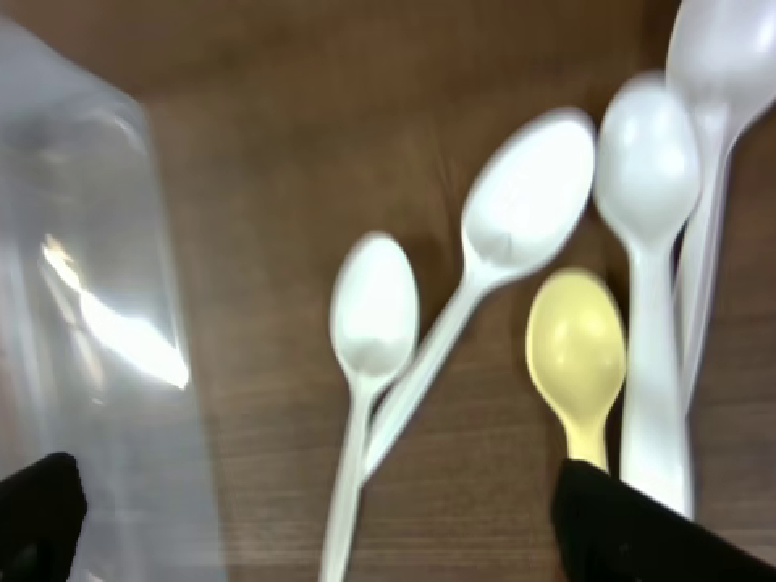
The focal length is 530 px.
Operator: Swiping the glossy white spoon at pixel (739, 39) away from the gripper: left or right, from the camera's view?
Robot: right
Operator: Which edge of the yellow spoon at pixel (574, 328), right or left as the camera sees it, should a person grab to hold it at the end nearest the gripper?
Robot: left
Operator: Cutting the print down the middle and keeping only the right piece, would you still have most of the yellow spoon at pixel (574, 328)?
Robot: yes
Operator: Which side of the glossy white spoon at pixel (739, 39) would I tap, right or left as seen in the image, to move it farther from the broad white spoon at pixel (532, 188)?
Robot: left
